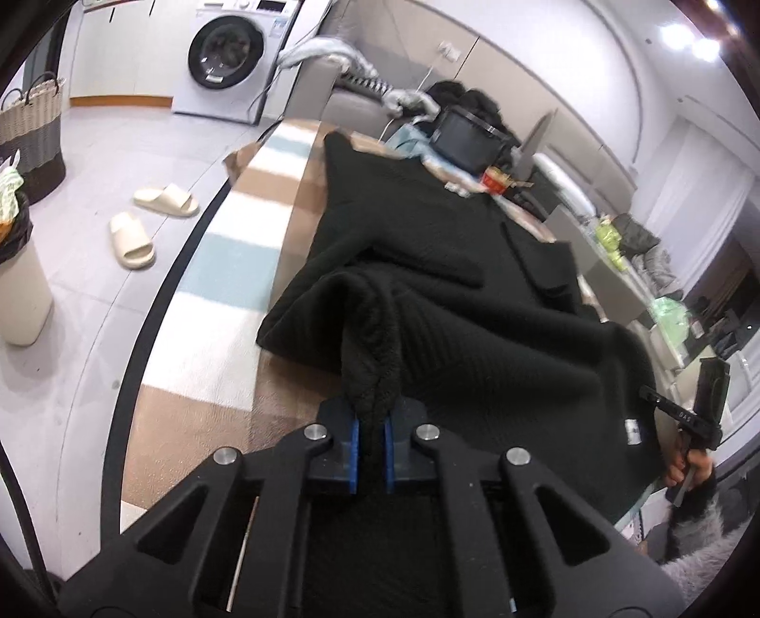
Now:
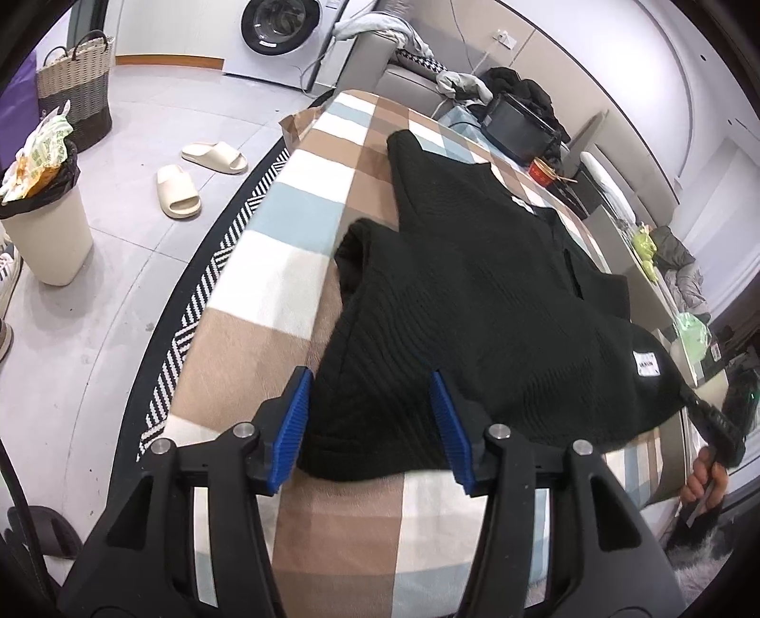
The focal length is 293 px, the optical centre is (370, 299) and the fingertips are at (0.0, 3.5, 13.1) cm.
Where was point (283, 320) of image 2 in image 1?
[222, 391]
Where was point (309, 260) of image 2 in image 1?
[244, 320]
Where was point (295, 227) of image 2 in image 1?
[228, 282]
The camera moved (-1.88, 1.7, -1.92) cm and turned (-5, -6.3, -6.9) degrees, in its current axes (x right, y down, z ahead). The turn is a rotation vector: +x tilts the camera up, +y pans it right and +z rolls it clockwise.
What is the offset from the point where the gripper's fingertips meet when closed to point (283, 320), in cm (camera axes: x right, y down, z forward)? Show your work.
Match in image 1: (222, 391)
Lens distortion: too large to triangulate
Depth ~ 17.7 cm
Right of the camera = (x - centre x) * depth / focal length = (283 - 370) * 17.7 / 293 = -5.3 cm
Down from the camera = (y - centre y) * depth / focal length = (320 - 299) * 17.7 / 293 = 1.3 cm
From the fingertips = (right, down, depth) - fingertips = (-5.3, 1.3, 17.7) - (0.0, 3.5, 13.1) = (-5.3, -2.2, 4.6) cm
Between the fingers? no
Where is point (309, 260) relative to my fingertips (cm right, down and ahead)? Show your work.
Match in image 1: (244, 320)
Lens distortion: too large to triangulate
Depth ~ 21.0 cm
Right of the camera = (x - centre x) * depth / focal length = (309 - 370) * 21.0 / 293 = -4.4 cm
Down from the camera = (y - centre y) * depth / focal length = (260 - 299) * 21.0 / 293 = -2.8 cm
From the fingertips = (right, down, depth) - fingertips = (-4.4, -2.8, 21.0) - (0.0, 3.5, 13.1) = (-4.4, -6.3, 7.9) cm
Between the fingers? no
